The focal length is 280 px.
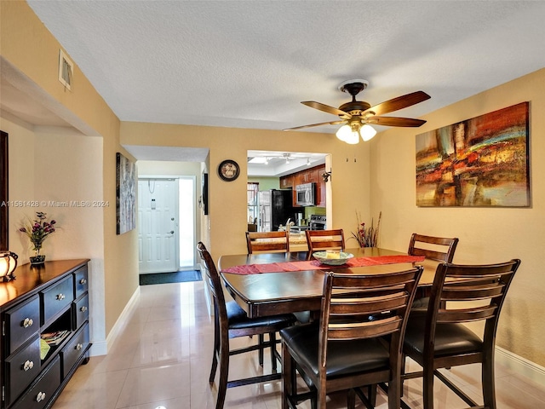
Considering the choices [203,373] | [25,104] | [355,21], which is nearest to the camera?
[355,21]

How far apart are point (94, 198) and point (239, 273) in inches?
59.0

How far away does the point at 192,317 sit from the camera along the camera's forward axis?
3352 millimetres

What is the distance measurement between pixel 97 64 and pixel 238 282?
5.85 feet

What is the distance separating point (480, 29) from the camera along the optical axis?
5.25 feet

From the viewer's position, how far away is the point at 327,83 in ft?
7.52

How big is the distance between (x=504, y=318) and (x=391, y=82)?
2.18m

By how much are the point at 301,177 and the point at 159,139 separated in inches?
132

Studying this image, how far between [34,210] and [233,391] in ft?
7.04

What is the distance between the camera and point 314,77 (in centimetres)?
219

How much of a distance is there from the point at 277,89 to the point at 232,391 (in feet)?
7.86

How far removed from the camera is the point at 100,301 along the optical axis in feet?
8.34

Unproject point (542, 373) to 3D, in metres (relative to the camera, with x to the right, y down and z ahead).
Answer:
(1.99, 1.25, 2.07)

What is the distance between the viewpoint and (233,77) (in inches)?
86.2

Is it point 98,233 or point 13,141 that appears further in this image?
point 98,233

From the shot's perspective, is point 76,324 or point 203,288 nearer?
point 76,324

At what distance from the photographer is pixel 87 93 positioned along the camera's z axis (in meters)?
2.16

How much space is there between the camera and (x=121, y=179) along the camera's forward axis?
9.87ft

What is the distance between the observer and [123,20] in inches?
59.3

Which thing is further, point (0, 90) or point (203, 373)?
point (203, 373)

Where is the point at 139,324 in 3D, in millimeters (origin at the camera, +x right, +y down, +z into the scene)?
(-1508, 1354, 3176)

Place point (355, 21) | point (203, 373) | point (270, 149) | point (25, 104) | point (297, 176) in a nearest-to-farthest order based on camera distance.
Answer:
1. point (355, 21)
2. point (25, 104)
3. point (203, 373)
4. point (270, 149)
5. point (297, 176)

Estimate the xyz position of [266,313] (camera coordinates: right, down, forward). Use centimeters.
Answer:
(-3, 55, 142)
